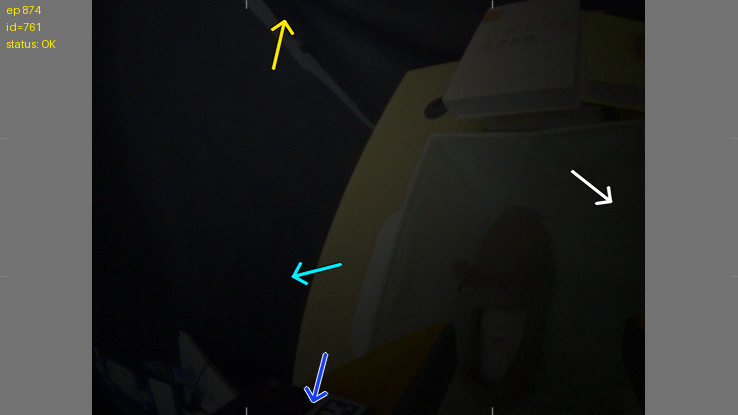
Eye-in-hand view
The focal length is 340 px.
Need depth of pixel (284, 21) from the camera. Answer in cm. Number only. 81.5
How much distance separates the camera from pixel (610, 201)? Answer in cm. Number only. 25.5
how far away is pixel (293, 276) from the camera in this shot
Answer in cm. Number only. 94.6
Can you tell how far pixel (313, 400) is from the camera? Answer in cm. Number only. 8.8
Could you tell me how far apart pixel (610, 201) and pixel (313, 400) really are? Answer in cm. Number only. 30.6
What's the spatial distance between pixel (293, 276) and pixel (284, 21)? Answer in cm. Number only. 79.5
